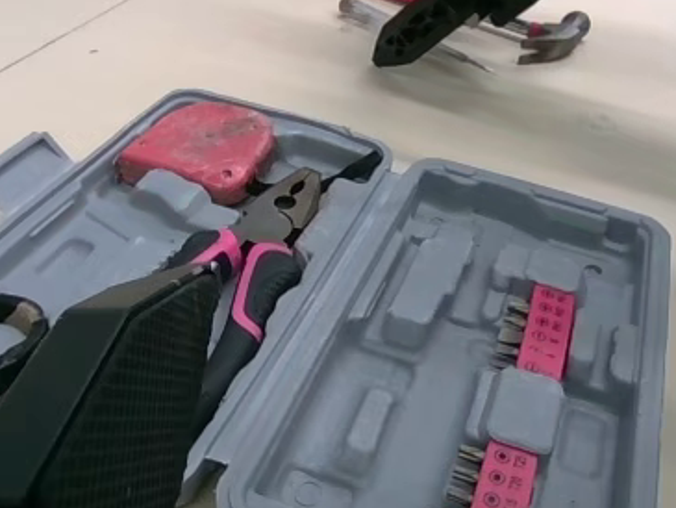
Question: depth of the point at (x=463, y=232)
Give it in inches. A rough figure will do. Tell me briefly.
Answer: 12in.

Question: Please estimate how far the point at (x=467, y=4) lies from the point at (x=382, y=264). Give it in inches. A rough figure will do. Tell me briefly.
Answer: Roughly 8in.

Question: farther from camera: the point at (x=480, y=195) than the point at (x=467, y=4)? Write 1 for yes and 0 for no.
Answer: 0

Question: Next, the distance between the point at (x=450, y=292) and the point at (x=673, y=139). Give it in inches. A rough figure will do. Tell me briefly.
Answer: Roughly 9in in a straight line.

